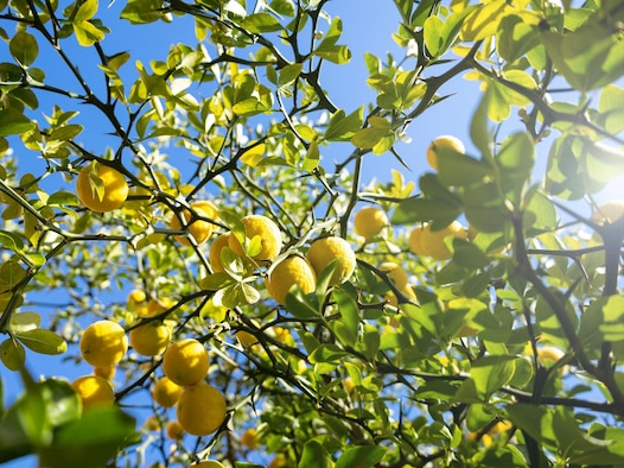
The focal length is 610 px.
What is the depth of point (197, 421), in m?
0.524
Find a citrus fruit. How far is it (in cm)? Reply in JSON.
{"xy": [101, 188], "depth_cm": 47.4}
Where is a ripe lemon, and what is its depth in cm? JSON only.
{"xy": [201, 409], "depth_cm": 52.7}
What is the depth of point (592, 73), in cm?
29.7
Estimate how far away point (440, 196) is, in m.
0.288
